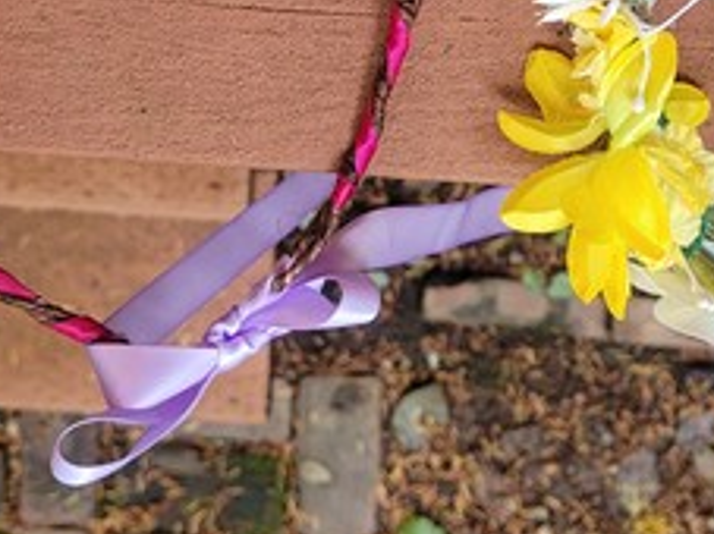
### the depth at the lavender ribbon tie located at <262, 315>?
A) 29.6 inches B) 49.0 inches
A

